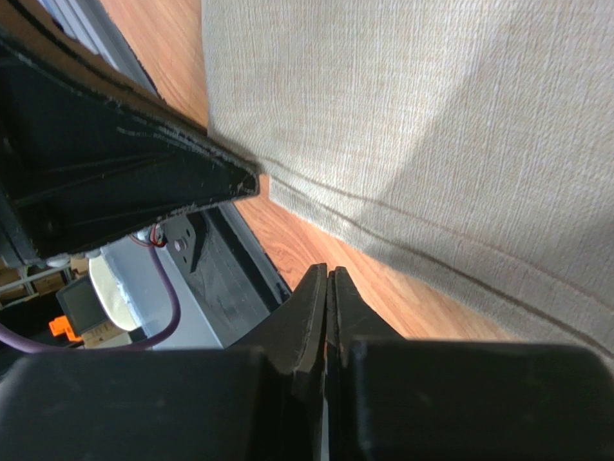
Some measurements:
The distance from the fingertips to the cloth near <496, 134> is 0.075 m.
